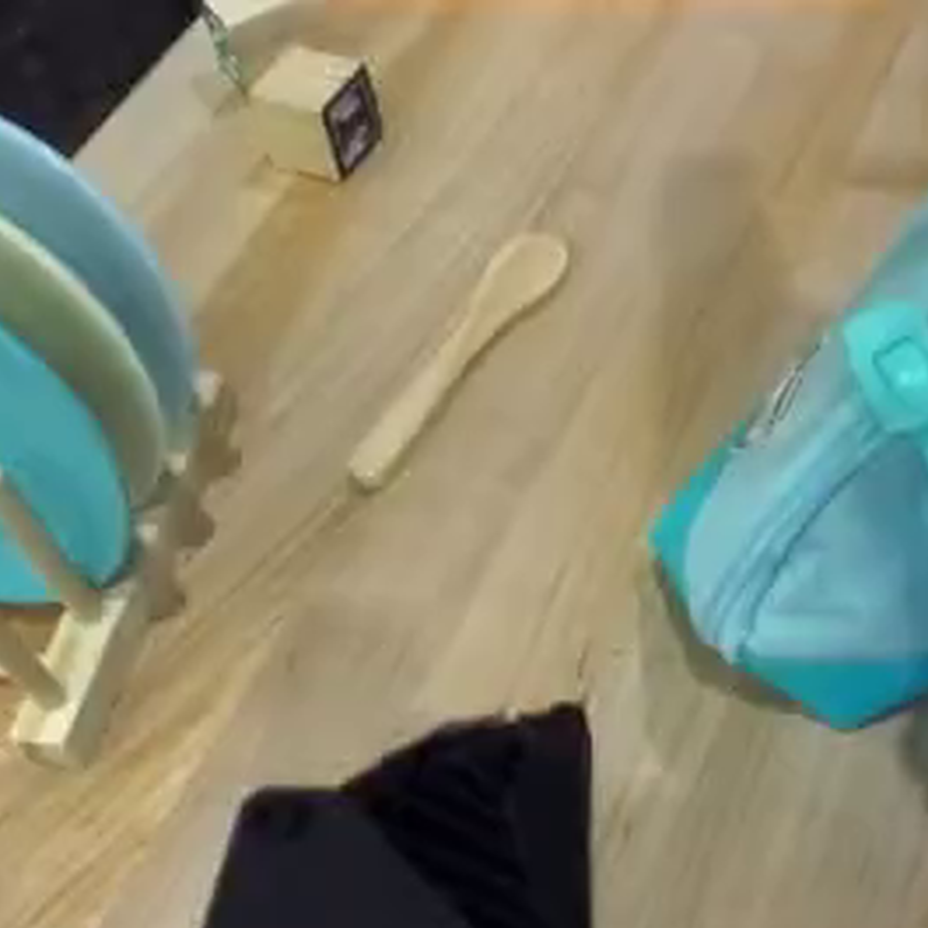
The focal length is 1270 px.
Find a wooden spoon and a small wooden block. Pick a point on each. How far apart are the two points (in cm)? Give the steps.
Wooden spoon: at (523, 274), depth ~ 41.1 cm
Small wooden block: at (313, 103), depth ~ 42.5 cm
Difference in the image plane ~ 9.4 cm
Depth difference = 42.5 - 41.1 = 1.4 cm
Straight-line distance = sqrt(difference in the image plane**2 + depth difference**2) = sqrt(9.4**2 + 1.4**2) = 9.5 cm
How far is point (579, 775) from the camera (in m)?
0.18
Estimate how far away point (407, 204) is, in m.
0.44
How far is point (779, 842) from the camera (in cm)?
30.7
